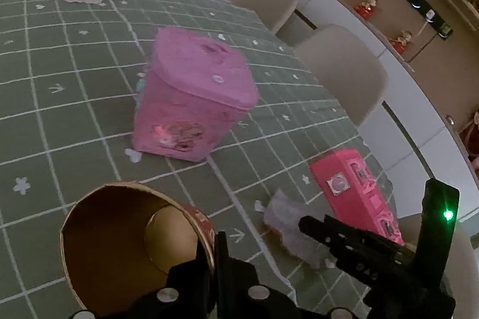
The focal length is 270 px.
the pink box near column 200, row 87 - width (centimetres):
7.2
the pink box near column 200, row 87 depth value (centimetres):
16.0
